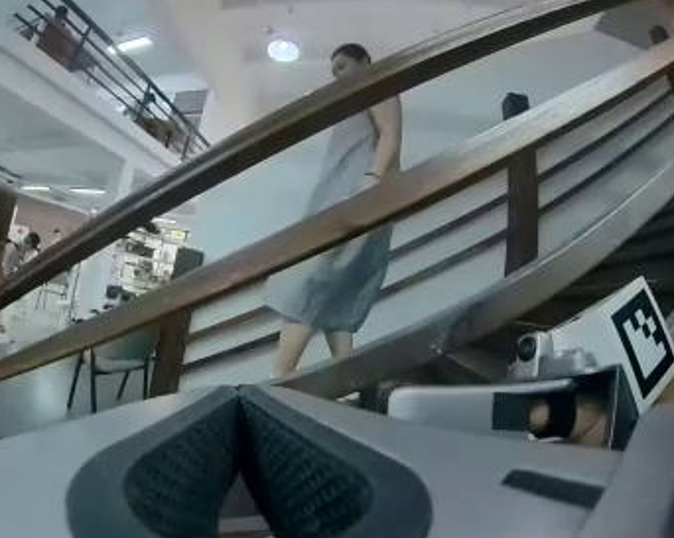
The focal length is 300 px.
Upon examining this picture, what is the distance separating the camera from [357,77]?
1.492ft

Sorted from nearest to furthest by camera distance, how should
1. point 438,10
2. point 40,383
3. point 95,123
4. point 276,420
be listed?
point 276,420, point 40,383, point 95,123, point 438,10

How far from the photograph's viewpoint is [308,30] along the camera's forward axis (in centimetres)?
423.8

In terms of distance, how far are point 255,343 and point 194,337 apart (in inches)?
17.52

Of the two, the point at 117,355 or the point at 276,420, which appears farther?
the point at 117,355

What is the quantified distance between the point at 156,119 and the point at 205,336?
3.750 metres

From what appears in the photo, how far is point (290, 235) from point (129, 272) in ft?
14.408

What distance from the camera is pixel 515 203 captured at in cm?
182.3

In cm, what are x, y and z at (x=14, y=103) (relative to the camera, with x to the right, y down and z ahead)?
(-289.4, -157.5, 145.0)

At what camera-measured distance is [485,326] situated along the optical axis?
16.49 inches

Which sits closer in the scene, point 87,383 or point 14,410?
point 14,410

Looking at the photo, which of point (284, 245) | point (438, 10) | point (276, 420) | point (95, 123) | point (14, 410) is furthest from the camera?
point (438, 10)

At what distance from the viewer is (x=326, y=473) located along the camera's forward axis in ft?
0.232

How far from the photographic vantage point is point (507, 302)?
422 mm

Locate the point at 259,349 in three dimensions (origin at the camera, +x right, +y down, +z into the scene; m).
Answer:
(-0.472, 0.522, 1.829)

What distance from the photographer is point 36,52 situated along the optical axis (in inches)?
51.16

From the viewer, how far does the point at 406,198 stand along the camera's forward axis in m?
0.429

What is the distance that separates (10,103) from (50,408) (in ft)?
9.411

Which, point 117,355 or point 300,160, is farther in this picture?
point 300,160

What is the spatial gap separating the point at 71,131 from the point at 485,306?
372.7cm

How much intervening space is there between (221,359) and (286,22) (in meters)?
5.218

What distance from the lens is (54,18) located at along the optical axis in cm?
151.5

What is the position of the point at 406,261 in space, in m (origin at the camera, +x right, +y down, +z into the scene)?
(0.434, -0.046, 1.920)
